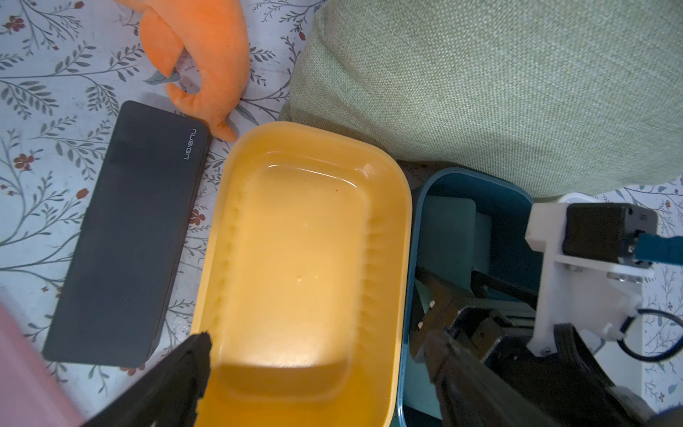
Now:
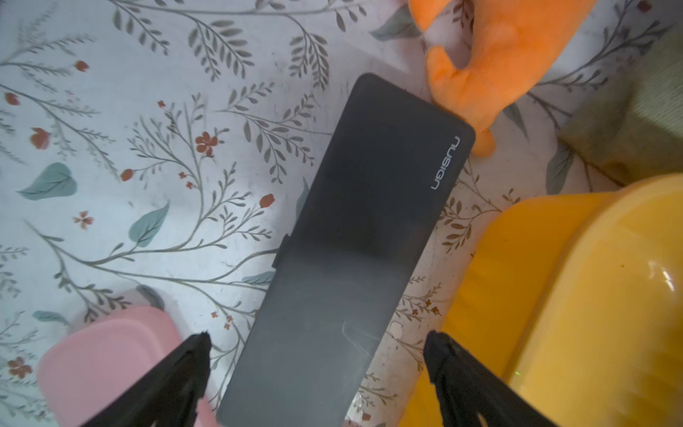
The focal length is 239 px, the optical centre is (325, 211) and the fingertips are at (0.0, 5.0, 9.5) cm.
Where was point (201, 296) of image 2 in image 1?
[30, 276]
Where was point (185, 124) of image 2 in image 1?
[3, 150]
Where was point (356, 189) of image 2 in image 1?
[133, 167]
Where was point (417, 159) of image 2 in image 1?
[171, 143]
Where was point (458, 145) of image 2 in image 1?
[195, 133]
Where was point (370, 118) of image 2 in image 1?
[136, 125]
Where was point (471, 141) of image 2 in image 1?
[205, 129]
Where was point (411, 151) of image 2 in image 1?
[166, 140]
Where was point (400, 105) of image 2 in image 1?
[154, 115]
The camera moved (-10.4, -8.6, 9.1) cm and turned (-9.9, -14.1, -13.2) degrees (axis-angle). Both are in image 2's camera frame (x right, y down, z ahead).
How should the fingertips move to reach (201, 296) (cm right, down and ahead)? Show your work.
Match in image 1: (30, 276)
Lens distortion: small
With the camera's turn undone = (30, 276) rotated by (9.9, 14.1, 13.2) degrees = (146, 177)
Parallax in y = 177 - 296 = -119 px
Pixels from centre = 177 - 211 = -34 px
Depth = (focal length · move down - pixels from centre · move ahead) / parallax = (239 · (-8.6) - (-34) · 9.1) / (-119) = (-2055.4 - (-309.4)) / (-119) = -1746 / (-119) = 14.7 cm
Right of the camera ≈ -7.6 cm
Down from the camera ≈ 4.9 cm
Offset = (right, down, depth) - fingertips = (-7.6, 4.9, 14.7) - (0.0, 5.0, 9.5) = (-7.6, -0.1, 5.2) cm
Between the fingers? no
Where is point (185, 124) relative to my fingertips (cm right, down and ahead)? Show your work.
Match in image 1: (3, 150)
Lens distortion: small
With the camera's turn undone = (3, 150) rotated by (9.9, 14.1, 13.2) degrees = (134, 69)
Parallax in y = 69 - 124 = -55 px
Pixels from centre = 69 - 211 = -142 px
Depth = (focal length · move down - pixels from centre · move ahead) / parallax = (239 · (-8.6) - (-142) · 9.1) / (-55) = (-2055.4 - (-1292.2)) / (-55) = -763.2 / (-55) = 13.9 cm
Right of the camera ≈ -8.0 cm
Down from the camera ≈ -4.8 cm
Offset = (right, down, depth) - fingertips = (-8.0, -4.8, 13.9) - (0.0, 5.0, 9.5) = (-8.0, -9.8, 4.4) cm
Between the fingers? no
